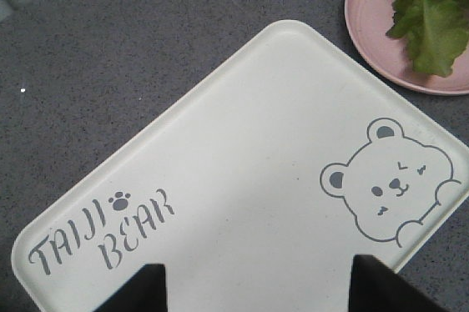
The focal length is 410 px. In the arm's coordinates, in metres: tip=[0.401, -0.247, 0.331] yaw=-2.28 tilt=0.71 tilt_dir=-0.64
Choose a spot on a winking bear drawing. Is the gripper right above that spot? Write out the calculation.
Winking bear drawing: pixel (390, 183)
Spot straight below the gripper: (265, 310)
Error right in the image ≈ 0.119 m
Error up in the image ≈ 0.114 m
Image right, in the arm's axes = (cos(yaw), sin(yaw)) = (cos(-2.28), sin(-2.28)) = (-0.651, -0.759)
Image up, in the arm's axes = (-sin(yaw), cos(yaw)) = (0.759, -0.651)
Move = error right × image right + error up × image up = 0.119 × (-0.651, -0.759) + 0.114 × (0.759, -0.651) = (0.009, -0.165) m
Goal = tip + move = (0.401, -0.247) + (0.009, -0.165) = (0.410, -0.412) m
Length of the move = √(0.009² + (-0.165)²) = 0.165 m
Lined up (within 0.02 m)? 0.165 ≥ 0.02, so no
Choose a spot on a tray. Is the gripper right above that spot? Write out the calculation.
Tray: pixel (292, 166)
Spot straight below the gripper: (265, 310)
Error right in the image ≈ 0.026 m
Error up in the image ≈ 0.133 m
Image right, in the arm's axes = (cos(yaw), sin(yaw)) = (cos(-2.28), sin(-2.28)) = (-0.651, -0.759)
Image up, in the arm's axes = (-sin(yaw), cos(yaw)) = (0.759, -0.651)
Move = error right × image right + error up × image up = 0.026 × (-0.651, -0.759) + 0.133 × (0.759, -0.651) = (0.084, -0.106) m
Goal = tip + move = (0.401, -0.247) + (0.084, -0.106) = (0.485, -0.353) m
Length of the move = √(0.084² + (-0.106)²) = 0.135 m
Lined up (within 0.02 m)? 0.135 ≥ 0.02, so no
